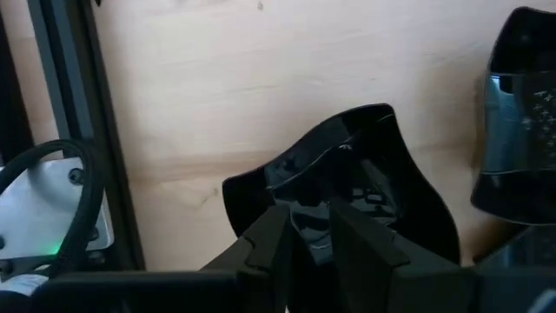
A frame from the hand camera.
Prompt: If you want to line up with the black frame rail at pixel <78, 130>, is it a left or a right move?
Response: Left, that's it.

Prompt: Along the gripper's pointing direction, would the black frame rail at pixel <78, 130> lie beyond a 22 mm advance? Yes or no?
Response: yes

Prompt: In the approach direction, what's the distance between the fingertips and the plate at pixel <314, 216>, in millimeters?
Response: I'd say 18 mm.

